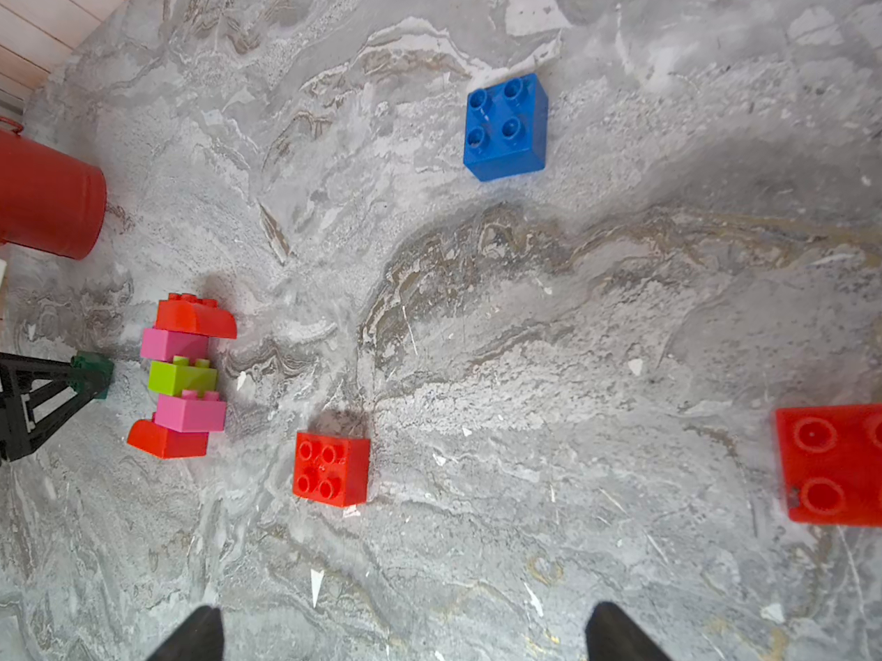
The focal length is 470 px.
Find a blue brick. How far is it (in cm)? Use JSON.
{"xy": [507, 108], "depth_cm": 20.6}
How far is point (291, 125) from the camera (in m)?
0.316
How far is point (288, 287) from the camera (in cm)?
30.5
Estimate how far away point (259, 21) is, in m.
0.347
